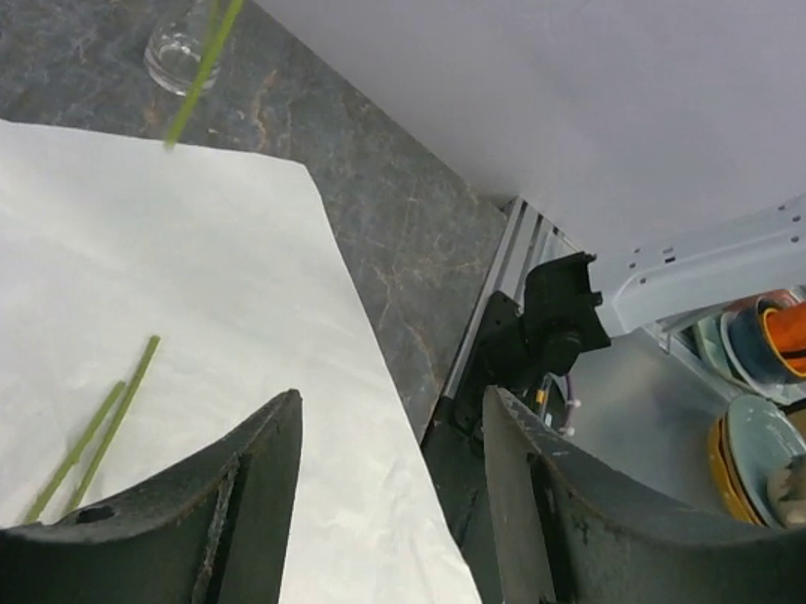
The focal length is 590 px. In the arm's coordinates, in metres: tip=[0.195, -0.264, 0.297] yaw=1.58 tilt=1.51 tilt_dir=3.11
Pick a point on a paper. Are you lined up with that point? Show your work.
Paper: pixel (65, 246)
Going straight down, the gripper lands at: (154, 597)
Error right in the picture ~ -0.116 m
Error up in the picture ~ 0.224 m
Picture right, in the arm's axes = (cos(yaw), sin(yaw)) = (cos(1.58), sin(1.58)) = (-0.009, 1.000)
Picture up, in the arm's axes = (-sin(yaw), cos(yaw)) = (-1.000, -0.009)
Move = error right * picture right + error up * picture up = -0.116 * (-0.009, 1.000) + 0.224 * (-1.000, -0.009) = (-0.223, -0.118) m
Goal = tip + move = (0.195, -0.264) + (-0.223, -0.118) = (-0.028, -0.382) m
Distance to move = sqrt((-0.223)**2 + (-0.118)**2) = 0.252 m
Lined up (within 0.02 m)? 0.252 >= 0.02, so no
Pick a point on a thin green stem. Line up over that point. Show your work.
Thin green stem: pixel (155, 340)
Going straight down, the gripper lands at: (154, 597)
Error right in the picture ~ -0.037 m
Error up in the picture ~ 0.170 m
Picture right, in the arm's axes = (cos(yaw), sin(yaw)) = (cos(1.58), sin(1.58)) = (-0.009, 1.000)
Picture up, in the arm's axes = (-sin(yaw), cos(yaw)) = (-1.000, -0.009)
Move = error right * picture right + error up * picture up = -0.037 * (-0.009, 1.000) + 0.170 * (-1.000, -0.009) = (-0.170, -0.039) m
Goal = tip + move = (0.195, -0.264) + (-0.170, -0.039) = (0.025, -0.303) m
Distance to move = sqrt((-0.170)**2 + (-0.039)**2) = 0.174 m
Already lined up (within 0.02 m)? 0.174 >= 0.02, so no
